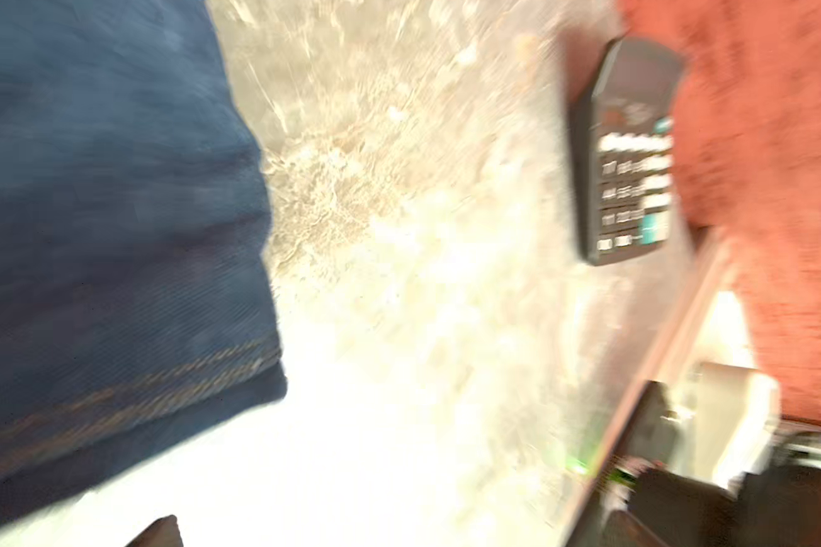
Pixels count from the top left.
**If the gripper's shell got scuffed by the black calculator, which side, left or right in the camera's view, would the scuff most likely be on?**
right

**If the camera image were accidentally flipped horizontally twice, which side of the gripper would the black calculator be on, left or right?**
right

